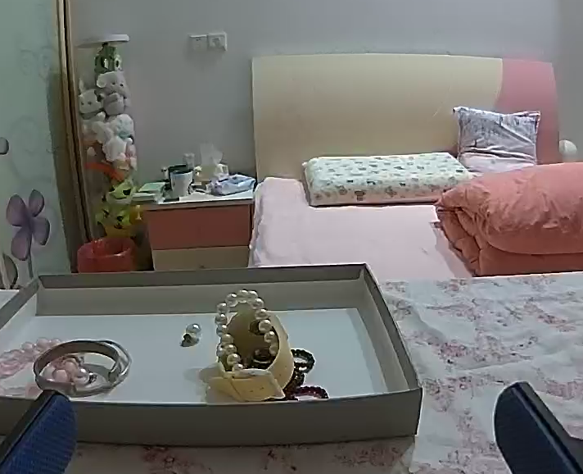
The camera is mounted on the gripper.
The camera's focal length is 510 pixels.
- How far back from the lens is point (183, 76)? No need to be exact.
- ~2.2m
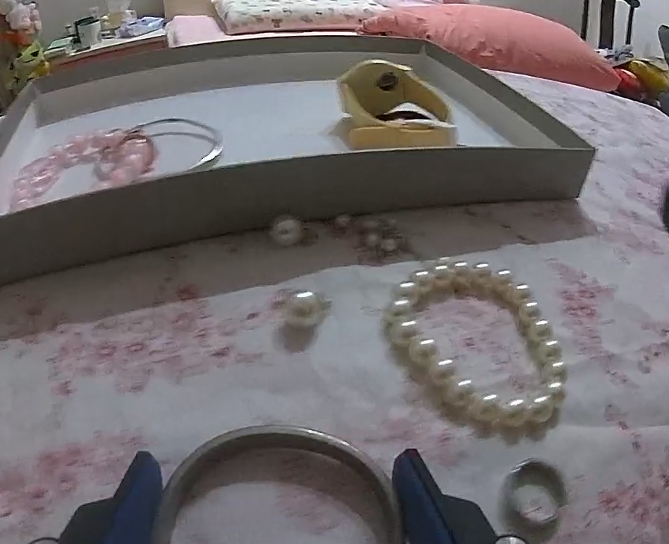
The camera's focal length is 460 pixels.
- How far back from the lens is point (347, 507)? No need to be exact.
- ~0.1m
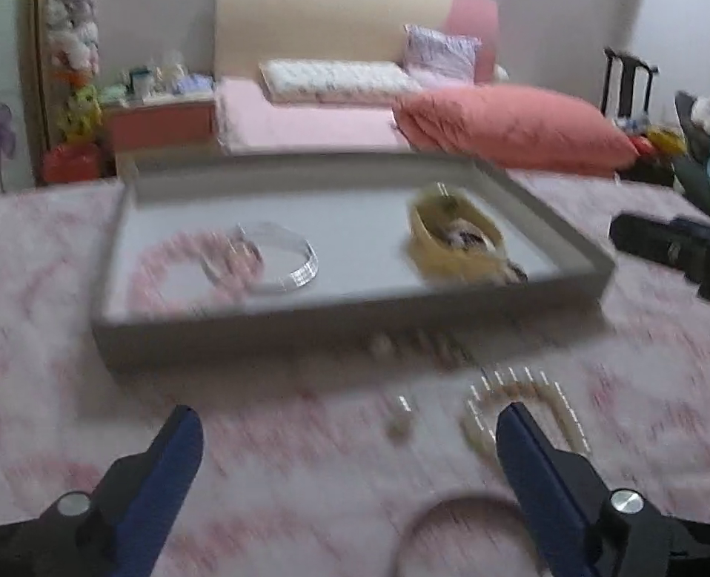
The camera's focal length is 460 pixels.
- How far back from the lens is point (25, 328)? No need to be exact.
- ~0.2m
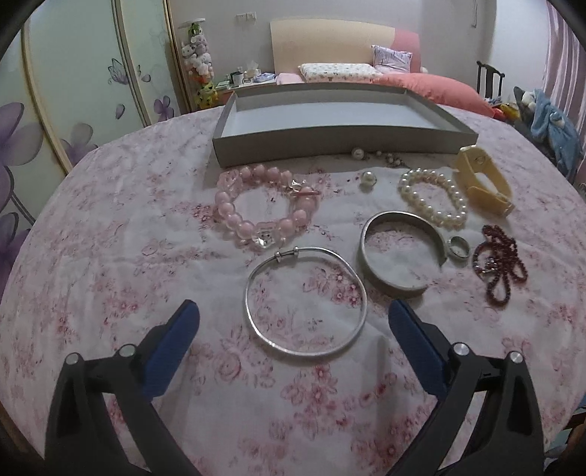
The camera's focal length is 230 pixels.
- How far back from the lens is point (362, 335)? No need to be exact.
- ~0.1m
